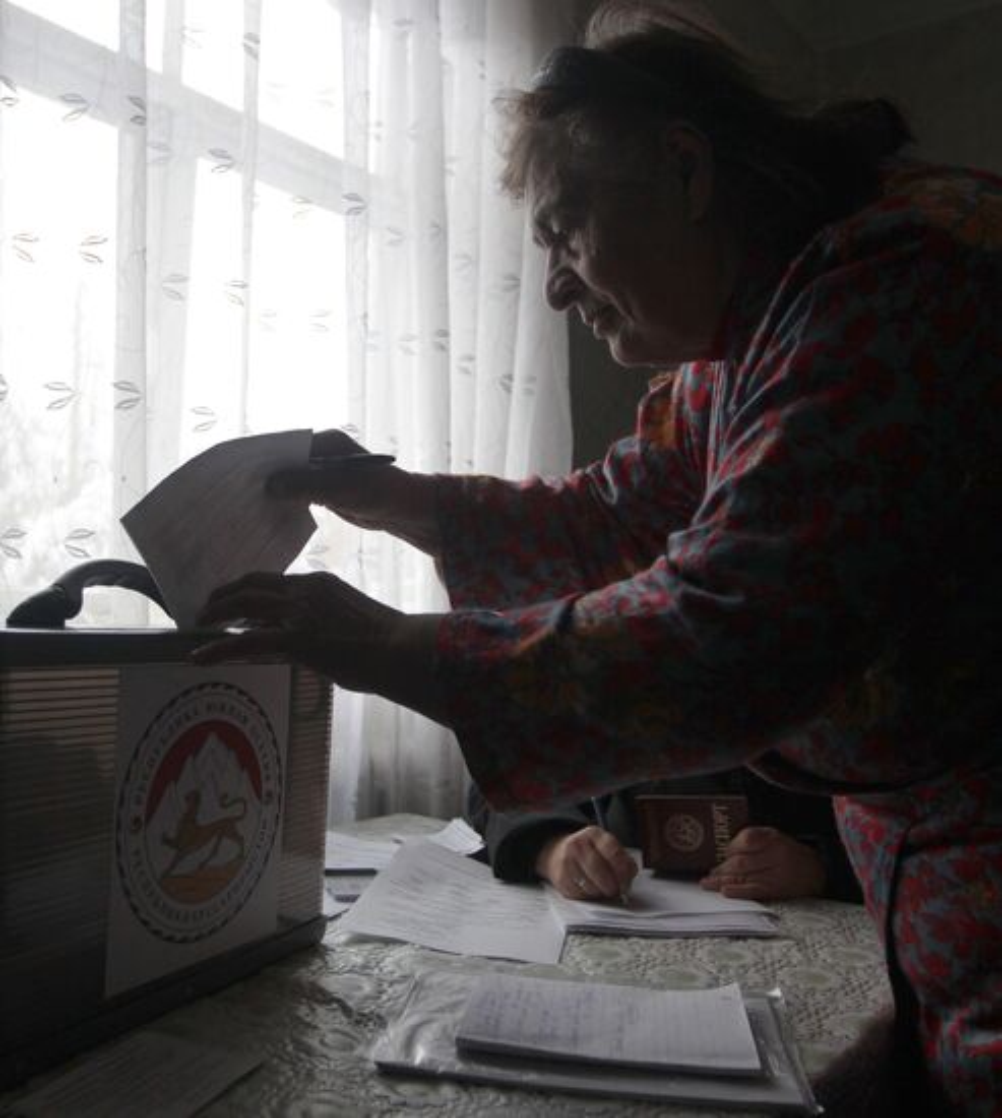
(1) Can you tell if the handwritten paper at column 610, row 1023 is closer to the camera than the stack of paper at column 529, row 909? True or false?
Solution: True.
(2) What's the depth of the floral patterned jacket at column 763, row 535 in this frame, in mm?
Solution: 1036
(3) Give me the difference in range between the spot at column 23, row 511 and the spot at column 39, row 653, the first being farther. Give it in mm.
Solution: 621
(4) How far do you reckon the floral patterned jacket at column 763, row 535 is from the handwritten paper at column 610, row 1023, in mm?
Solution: 401
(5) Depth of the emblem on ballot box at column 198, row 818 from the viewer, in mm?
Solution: 1186
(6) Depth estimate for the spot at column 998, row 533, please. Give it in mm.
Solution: 1114
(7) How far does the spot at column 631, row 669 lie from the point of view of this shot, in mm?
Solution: 1043
